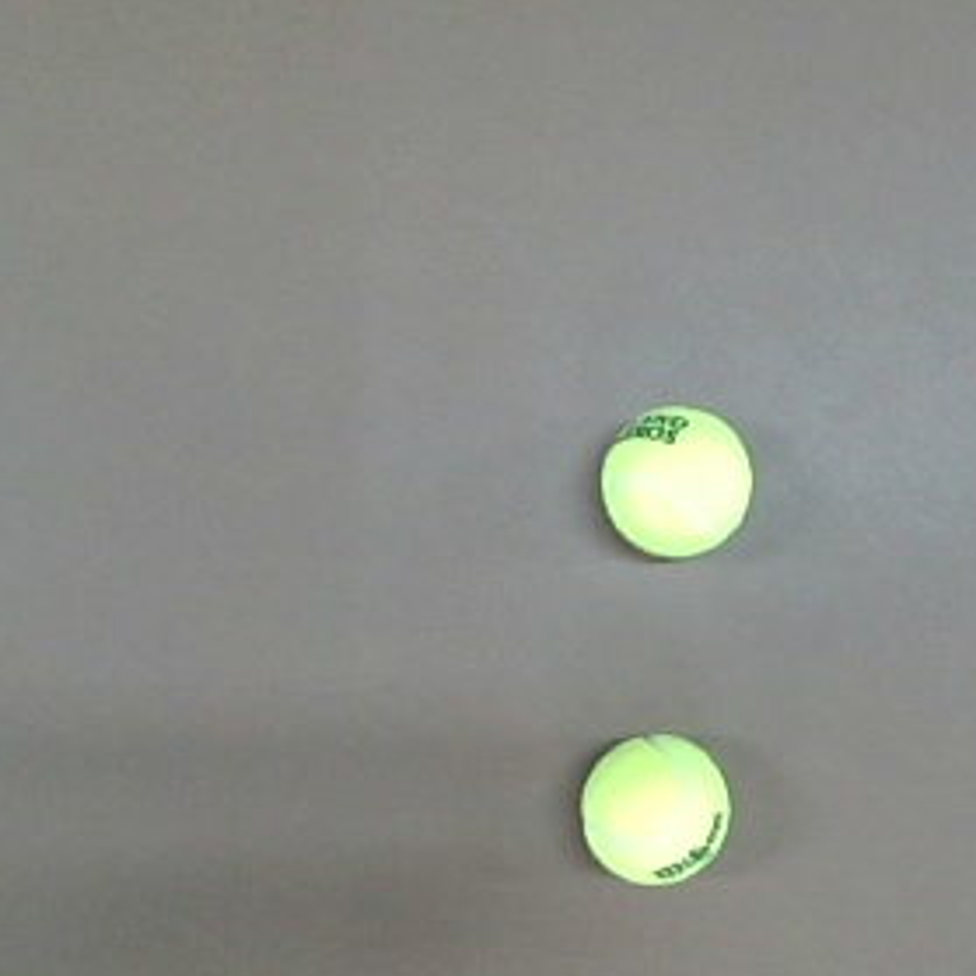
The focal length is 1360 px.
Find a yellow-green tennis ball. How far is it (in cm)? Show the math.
Location: (659, 809)
Edge pixels: (582, 809), (729, 809)
Apparent size = 729 - 582 = 147 px
Actual size ≈ 6.6 cm
Distance = focal length × actual size / apparent size = 1360 × 6.6 / 147 = 61.1 cm
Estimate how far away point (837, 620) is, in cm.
65.0
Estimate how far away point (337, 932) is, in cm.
65.2
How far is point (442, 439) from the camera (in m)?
0.643
